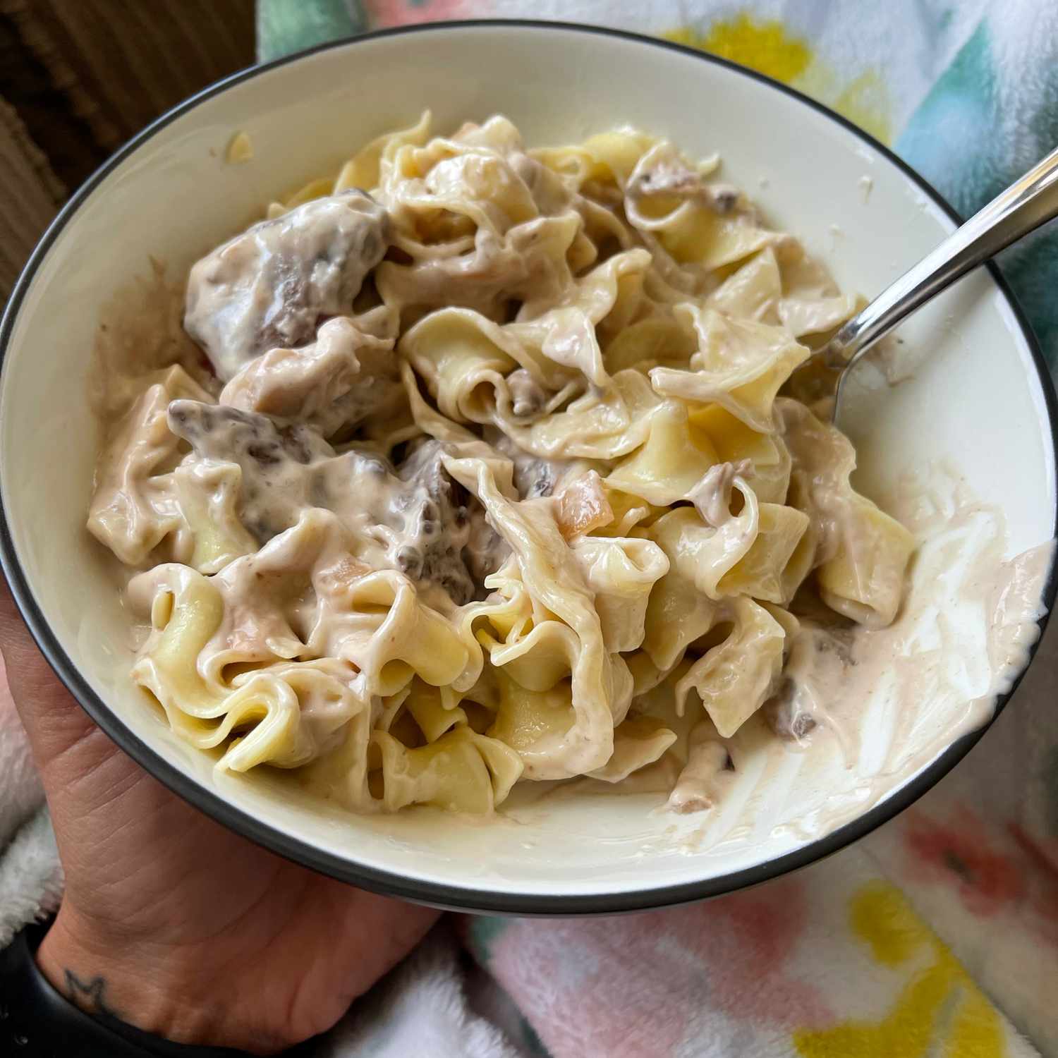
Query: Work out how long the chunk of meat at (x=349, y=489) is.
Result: 6.3 cm.
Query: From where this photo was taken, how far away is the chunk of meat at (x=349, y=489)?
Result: 25.7 cm.
